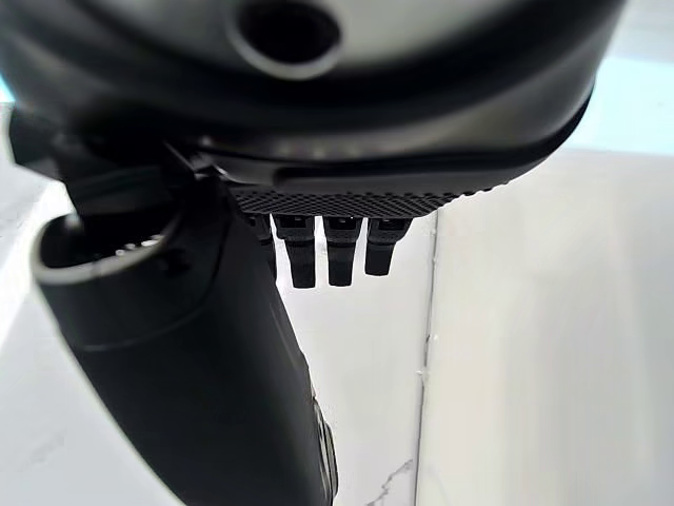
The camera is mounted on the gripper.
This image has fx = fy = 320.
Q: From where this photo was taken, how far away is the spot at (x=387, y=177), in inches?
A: 2.6
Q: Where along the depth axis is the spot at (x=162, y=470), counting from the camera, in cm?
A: 6.0
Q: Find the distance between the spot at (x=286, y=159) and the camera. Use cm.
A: 5.8
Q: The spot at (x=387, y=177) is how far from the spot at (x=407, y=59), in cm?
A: 2.3
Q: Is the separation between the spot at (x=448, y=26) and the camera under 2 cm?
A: no
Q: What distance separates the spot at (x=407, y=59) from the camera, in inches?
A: 1.9
